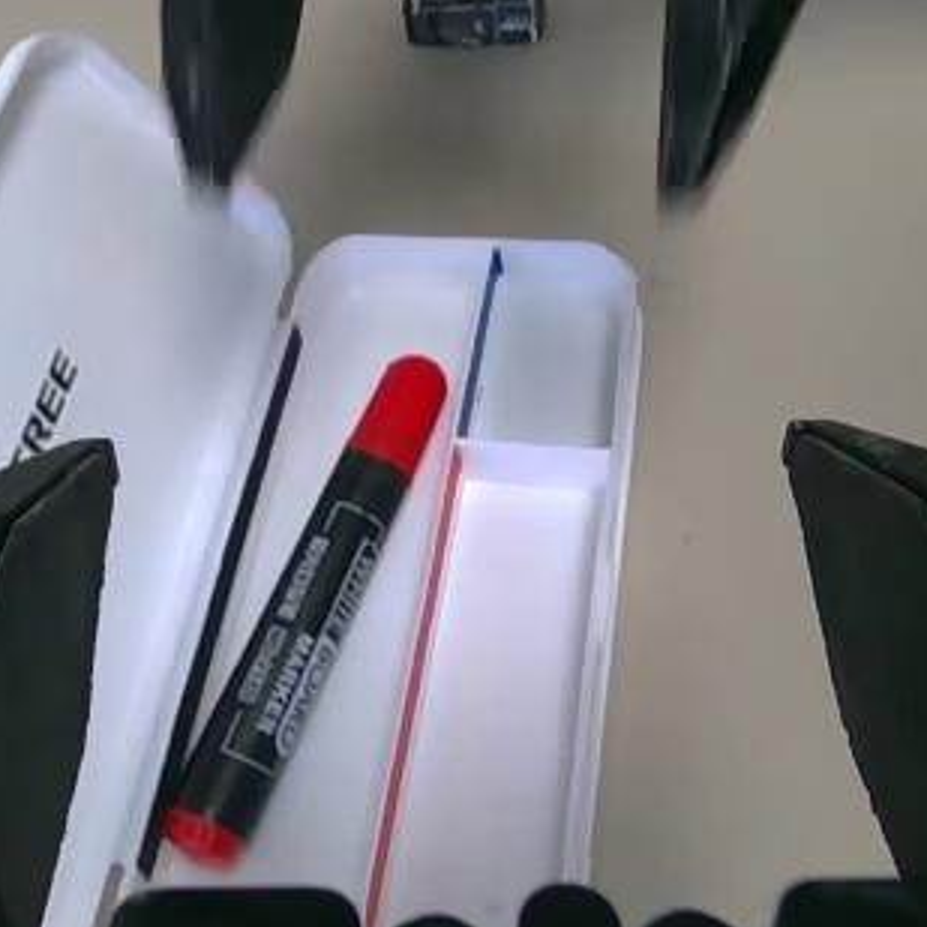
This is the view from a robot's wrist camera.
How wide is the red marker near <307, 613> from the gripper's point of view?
0.7 in
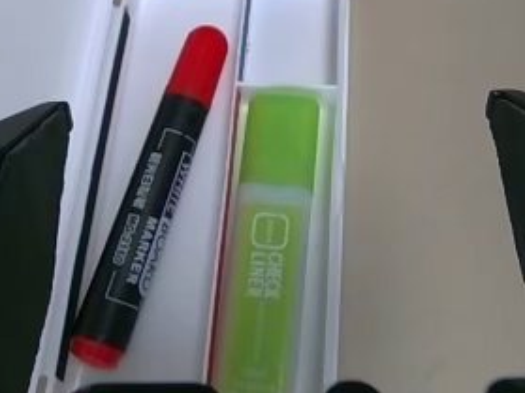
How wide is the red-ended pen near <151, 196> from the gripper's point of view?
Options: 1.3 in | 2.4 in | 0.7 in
0.7 in
